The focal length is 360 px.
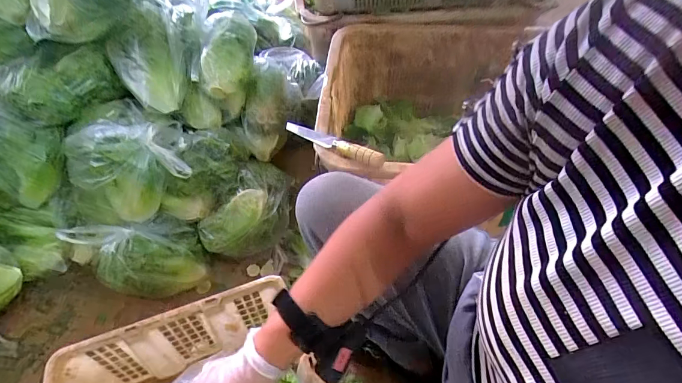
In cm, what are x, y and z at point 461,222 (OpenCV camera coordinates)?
(11.5, 2.9, 34.8)

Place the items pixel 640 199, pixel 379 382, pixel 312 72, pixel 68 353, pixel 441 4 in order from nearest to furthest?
pixel 640 199, pixel 68 353, pixel 379 382, pixel 441 4, pixel 312 72

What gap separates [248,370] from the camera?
1.165 ft

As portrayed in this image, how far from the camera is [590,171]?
0.215 m

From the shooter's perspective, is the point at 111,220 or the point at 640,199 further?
the point at 111,220

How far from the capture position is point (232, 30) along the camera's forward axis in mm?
817

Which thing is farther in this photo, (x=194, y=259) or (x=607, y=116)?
(x=194, y=259)

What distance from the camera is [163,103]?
2.604 feet

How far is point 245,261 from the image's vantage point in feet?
2.829

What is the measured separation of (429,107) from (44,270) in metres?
1.034

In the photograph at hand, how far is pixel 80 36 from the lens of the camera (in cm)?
73.9

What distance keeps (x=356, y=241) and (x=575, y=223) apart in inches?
7.44

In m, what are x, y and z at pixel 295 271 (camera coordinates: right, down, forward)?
(-0.105, 0.182, 0.827)

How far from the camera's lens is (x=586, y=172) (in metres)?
0.217

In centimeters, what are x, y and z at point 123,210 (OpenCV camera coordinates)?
(-44.3, 3.8, 73.2)

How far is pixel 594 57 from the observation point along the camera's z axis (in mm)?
207

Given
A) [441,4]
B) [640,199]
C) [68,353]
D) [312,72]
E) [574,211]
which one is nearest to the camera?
[640,199]

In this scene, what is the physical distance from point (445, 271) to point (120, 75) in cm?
76.7

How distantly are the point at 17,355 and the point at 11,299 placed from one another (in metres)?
0.118

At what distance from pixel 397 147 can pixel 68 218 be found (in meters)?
0.784

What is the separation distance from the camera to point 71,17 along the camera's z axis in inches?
28.18

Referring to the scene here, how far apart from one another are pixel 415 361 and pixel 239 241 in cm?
42.2

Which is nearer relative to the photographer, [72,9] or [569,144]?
[569,144]
